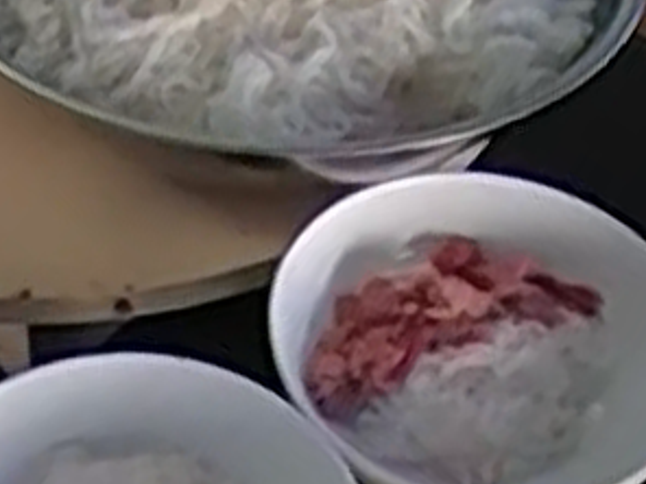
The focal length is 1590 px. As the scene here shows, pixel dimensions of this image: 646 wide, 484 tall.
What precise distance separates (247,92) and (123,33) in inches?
2.63

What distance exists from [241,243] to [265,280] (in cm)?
2.3

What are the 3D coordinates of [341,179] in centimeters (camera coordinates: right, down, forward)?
(0.9, -2.9, 75.0)

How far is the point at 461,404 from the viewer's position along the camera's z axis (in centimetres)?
74.5

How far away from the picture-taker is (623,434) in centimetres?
79.1

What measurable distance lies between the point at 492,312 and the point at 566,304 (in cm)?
4.3

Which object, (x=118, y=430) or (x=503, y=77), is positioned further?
(x=503, y=77)

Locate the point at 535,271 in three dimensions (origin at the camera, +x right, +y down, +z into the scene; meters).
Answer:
(0.104, 0.014, 0.790)

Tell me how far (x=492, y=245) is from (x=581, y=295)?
50 mm

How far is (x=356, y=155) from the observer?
0.72 m

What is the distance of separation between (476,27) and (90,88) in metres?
0.20

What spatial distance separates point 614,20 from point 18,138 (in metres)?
0.31

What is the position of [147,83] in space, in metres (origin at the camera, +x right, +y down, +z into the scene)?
(-0.084, -0.076, 0.754)

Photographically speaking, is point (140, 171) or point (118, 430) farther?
point (140, 171)

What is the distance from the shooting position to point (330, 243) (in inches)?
31.08

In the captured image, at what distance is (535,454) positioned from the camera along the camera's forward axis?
748mm

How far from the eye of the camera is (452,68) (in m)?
0.79

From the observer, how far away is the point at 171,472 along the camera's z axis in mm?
698

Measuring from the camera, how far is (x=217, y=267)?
0.78m

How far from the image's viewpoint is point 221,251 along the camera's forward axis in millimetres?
780

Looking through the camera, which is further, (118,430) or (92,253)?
(92,253)
